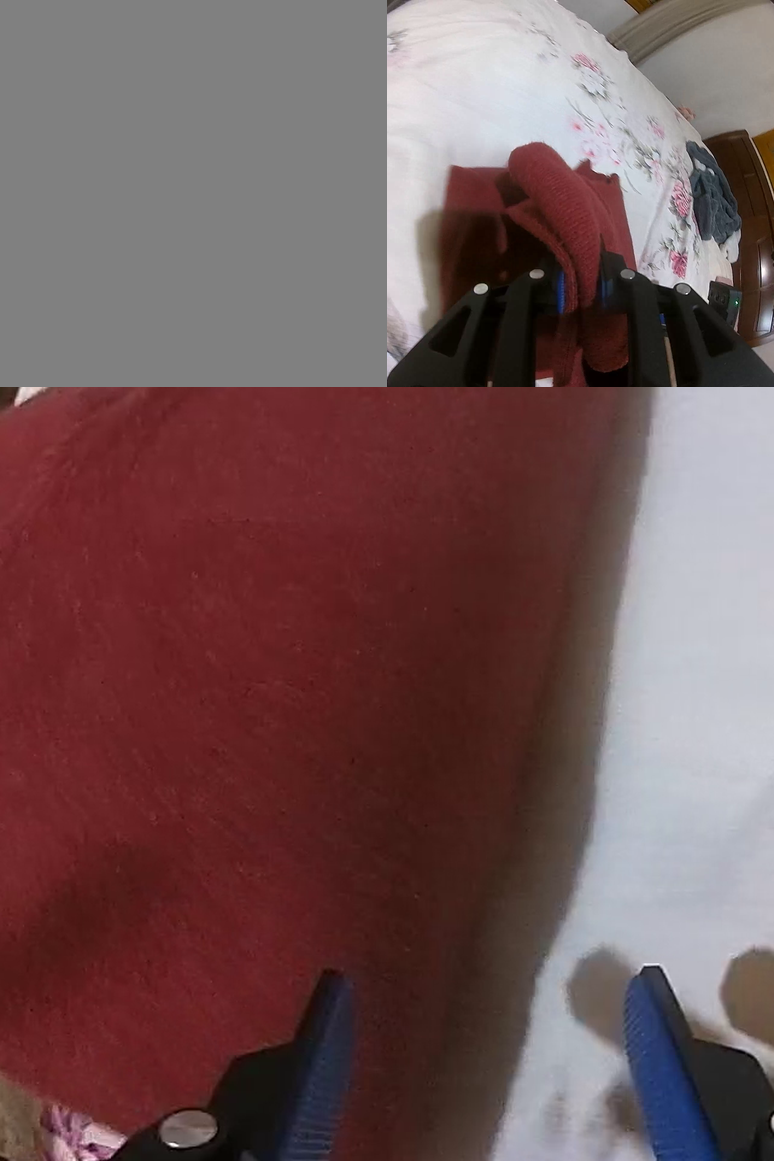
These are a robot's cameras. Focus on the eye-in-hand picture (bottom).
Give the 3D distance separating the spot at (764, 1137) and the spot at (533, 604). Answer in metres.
Straight line: 0.132 metres.
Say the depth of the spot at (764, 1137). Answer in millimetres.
The depth is 68 millimetres.
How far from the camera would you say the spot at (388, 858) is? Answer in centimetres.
Somewhere near 15.8 centimetres.
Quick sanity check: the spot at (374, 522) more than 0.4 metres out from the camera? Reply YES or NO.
NO
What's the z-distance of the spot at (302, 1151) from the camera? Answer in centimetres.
That's 8.3 centimetres.
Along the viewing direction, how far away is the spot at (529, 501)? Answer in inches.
Maybe 6.7 inches.
